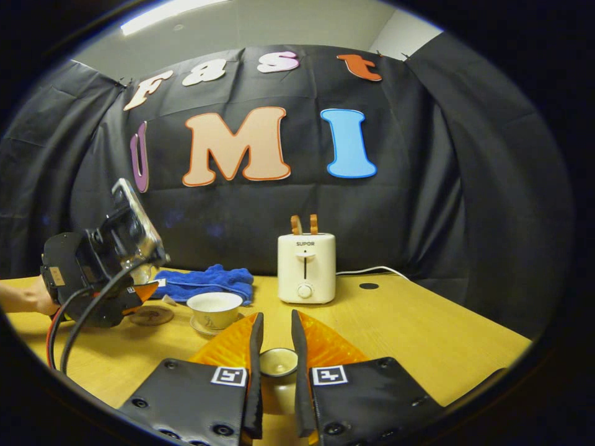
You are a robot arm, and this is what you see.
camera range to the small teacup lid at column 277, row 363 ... 9 centimetres
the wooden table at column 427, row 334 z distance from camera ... 21 centimetres
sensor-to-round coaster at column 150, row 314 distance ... 26 centimetres
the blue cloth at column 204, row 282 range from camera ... 40 centimetres
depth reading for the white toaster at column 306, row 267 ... 40 centimetres
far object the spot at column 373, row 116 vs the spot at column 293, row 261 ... the spot at column 373, row 116
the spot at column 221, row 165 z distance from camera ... 61 centimetres
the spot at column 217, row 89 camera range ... 61 centimetres
